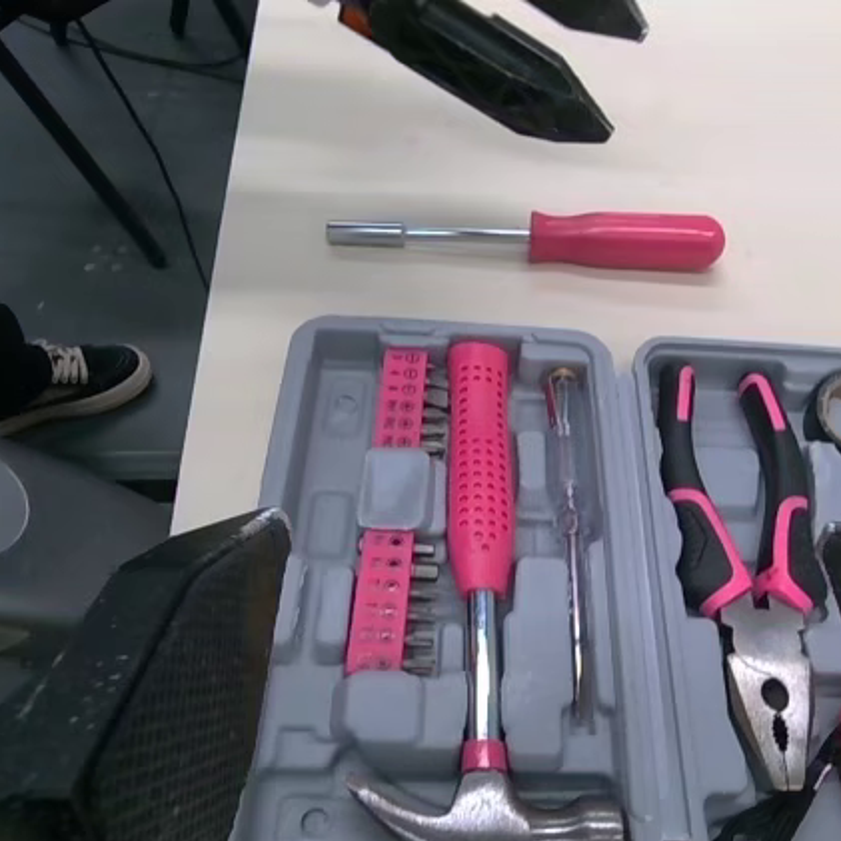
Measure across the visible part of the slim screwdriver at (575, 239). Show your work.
Physical size: about 17.3 cm
Opposite edges: (326, 233), (723, 243)
Apparent size = sqrt((723 - 326)^2 + (243 - 233)^2) = 397 px
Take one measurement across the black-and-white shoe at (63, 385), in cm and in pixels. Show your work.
Physical size: about 10.0 cm
Opposite edges: (55, 345), (71, 417)
Apparent size = sqrt((71 - 55)^2 + (417 - 345)^2) = 74 px
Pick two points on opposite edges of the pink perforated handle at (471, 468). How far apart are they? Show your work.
Physical size: about 2.0 cm
Opposite edges: (450, 468), (510, 468)
Apparent size = 510 - 450 = 60 px
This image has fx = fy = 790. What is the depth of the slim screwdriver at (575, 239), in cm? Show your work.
Depth = focal length * physical size / apparent size = 790 * 17.3 / 397 = 34.4 cm
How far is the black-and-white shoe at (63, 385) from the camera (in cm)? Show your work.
Depth = focal length * physical size / apparent size = 790 * 10.0 / 74 = 106.8 cm
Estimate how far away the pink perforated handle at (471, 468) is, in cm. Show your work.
Depth = focal length * physical size / apparent size = 790 * 2.0 / 60 = 26.3 cm
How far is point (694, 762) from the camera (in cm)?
21.3
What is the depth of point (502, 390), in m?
0.283
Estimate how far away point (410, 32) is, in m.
0.255
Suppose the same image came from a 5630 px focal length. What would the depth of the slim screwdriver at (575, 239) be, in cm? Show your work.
Depth = focal length * physical size / apparent size = 5630 * 17.3 / 397 = 245.3 cm
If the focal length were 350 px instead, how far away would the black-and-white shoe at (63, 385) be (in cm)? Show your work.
Depth = focal length * physical size / apparent size = 350 * 10.0 / 74 = 47.3 cm
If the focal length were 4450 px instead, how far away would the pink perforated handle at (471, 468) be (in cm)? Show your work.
Depth = focal length * physical size / apparent size = 4450 * 2.0 / 60 = 148.3 cm
